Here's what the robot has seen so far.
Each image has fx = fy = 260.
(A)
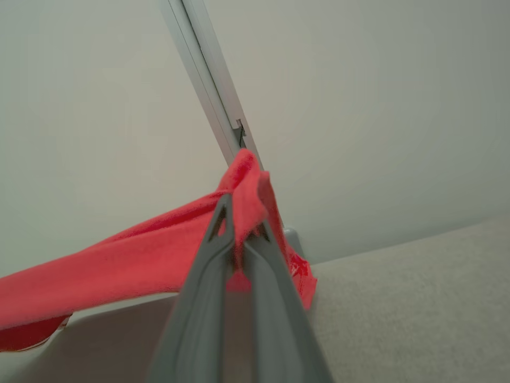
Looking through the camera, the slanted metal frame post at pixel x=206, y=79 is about 46.5 cm away.
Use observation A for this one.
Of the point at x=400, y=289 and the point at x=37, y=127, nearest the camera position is the point at x=400, y=289.
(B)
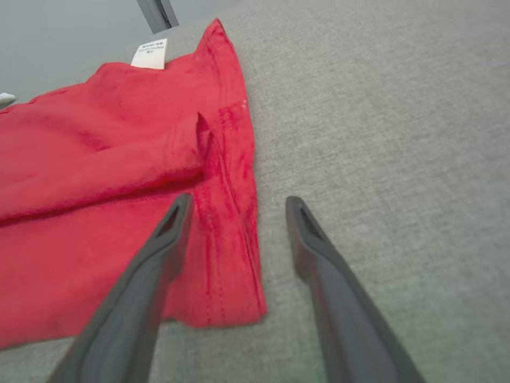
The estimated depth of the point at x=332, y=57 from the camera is 16.9 cm.
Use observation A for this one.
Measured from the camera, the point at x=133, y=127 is 50.4 cm away.
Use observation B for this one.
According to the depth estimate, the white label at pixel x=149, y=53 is 20.2 cm from the camera.
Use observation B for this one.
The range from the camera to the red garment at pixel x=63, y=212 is 13.2 cm.
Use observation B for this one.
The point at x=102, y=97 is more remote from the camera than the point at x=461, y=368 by 11.0 cm.
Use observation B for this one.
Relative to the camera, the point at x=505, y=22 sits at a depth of 15.7 cm.
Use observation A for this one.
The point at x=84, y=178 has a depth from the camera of 55.8 cm.
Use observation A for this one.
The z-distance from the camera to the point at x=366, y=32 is 41.7 cm.
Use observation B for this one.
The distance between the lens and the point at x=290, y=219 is 9.7 cm.
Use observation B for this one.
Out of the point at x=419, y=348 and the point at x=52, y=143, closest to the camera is the point at x=419, y=348.
